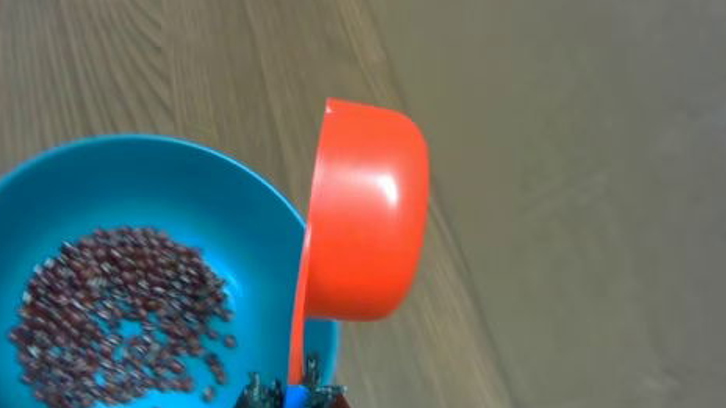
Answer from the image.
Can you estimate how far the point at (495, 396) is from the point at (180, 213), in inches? I get 11.5 in.
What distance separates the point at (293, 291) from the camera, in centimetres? 27.2 cm.
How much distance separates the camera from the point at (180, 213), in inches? Maybe 11.1 in.
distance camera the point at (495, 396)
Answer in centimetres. The point at (495, 396) sits about 41.8 cm away.
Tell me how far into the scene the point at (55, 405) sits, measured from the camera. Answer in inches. Roughly 8.5 in.
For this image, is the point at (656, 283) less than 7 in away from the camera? No
